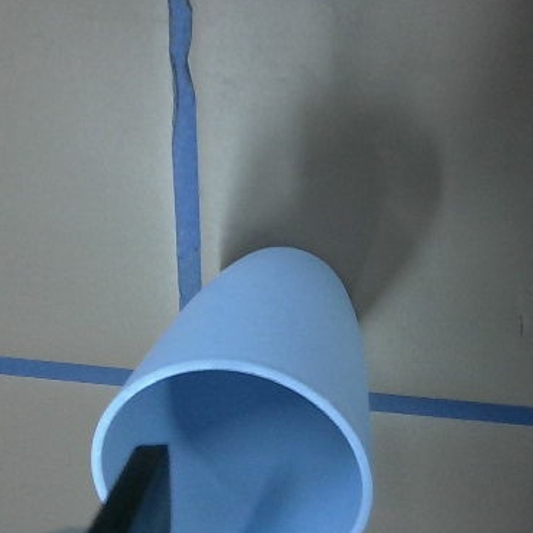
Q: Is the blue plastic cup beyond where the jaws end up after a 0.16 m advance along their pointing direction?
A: No.
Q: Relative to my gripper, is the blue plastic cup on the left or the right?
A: Left.
